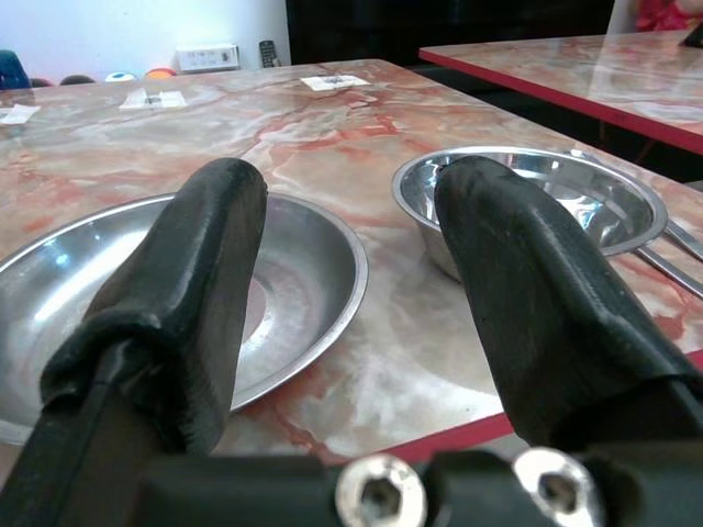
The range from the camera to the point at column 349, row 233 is 0.233 m.
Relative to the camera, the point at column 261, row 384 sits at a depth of 0.158 m.
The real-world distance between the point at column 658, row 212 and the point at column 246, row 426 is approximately 0.208 m.
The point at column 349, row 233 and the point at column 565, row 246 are 0.175 m apart.
